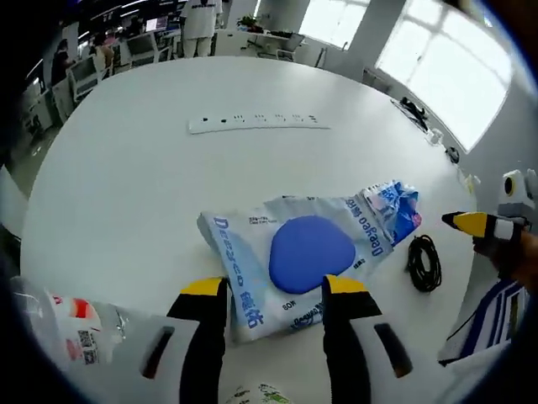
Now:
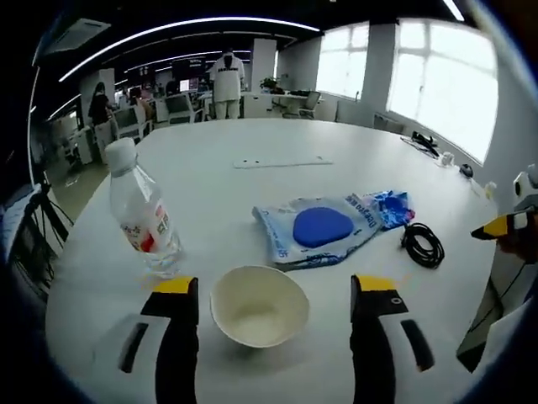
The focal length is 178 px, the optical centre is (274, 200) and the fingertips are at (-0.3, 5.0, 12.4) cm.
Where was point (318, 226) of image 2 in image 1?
[308, 254]
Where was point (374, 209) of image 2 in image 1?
[381, 223]
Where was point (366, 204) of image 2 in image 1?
[372, 211]
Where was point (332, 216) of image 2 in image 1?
[328, 234]
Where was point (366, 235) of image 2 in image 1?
[369, 267]
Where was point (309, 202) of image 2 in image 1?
[298, 205]
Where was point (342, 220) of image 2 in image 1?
[341, 243]
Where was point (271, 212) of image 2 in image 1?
[233, 223]
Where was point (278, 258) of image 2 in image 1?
[247, 331]
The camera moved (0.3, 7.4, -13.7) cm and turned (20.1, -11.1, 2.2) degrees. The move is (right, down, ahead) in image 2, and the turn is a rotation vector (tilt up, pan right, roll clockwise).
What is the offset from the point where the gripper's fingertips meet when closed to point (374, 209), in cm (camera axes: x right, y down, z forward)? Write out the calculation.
Same point in image 1: (381, 223)
Lens distortion: significant, but it mostly cancels in the depth
With the camera's turn undone = (381, 223) rotated by (-20.1, 11.1, -2.2) degrees = (456, 297)
Disparity in y = 297 − 209 = 88 px
Pixels from centre = 297 − 200 = 97 px
Depth = (focal length × move down − pixels from centre × move ahead) ÷ disparity = (178 × 7.4 − 97 × (-13.7)) ÷ 88 = (1317.2 − (-1328.9)) ÷ 88 = 2646.1 ÷ 88 = 30.1 cm
Right of the camera ≈ 19.2 cm
Down from the camera ≈ 1.7 cm
From the fingertips = (right, down, depth) − fingertips = (19.2, 1.7, 30.1) − (-0.3, 5.0, 12.4) = (19.5, -3.3, 17.7) cm
If I closed now, would that point be between the fingertips? no
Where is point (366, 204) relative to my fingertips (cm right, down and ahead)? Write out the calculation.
Same point in image 1: (372, 211)
Lens distortion: significant, but it mostly cancels in the depth
With the camera's turn undone = (372, 211) rotated by (-20.1, 11.1, -2.2) degrees = (438, 279)
Disparity in y = 279 − 204 = 75 px
Pixels from centre = 279 − 200 = 79 px
Depth = (focal length × move down − pixels from centre × move ahead) ÷ disparity = (178 × 7.4 − 79 × (-13.7)) ÷ 75 = (1317.2 − (-1082.3)) ÷ 75 = 2399.5 ÷ 75 = 32.0 cm
Right of the camera ≈ 18.3 cm
Down from the camera ≈ 0.8 cm
From the fingertips = (right, down, depth) − fingertips = (18.3, 0.8, 32.0) − (-0.3, 5.0, 12.4) = (18.6, -4.2, 19.6) cm
If I closed now, would that point be between the fingertips? no
